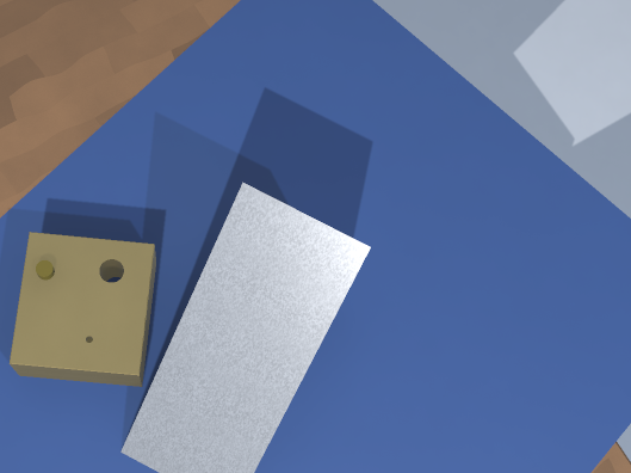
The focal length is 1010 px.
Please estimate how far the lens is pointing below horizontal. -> 70°
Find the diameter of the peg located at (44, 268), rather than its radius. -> 1.0 centimetres
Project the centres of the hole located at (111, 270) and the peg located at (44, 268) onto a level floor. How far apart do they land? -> 3.9 centimetres
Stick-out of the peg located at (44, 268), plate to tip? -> 0.7 centimetres
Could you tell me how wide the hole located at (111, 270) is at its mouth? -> 1.5 centimetres
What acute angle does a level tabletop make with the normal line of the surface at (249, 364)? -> 53°
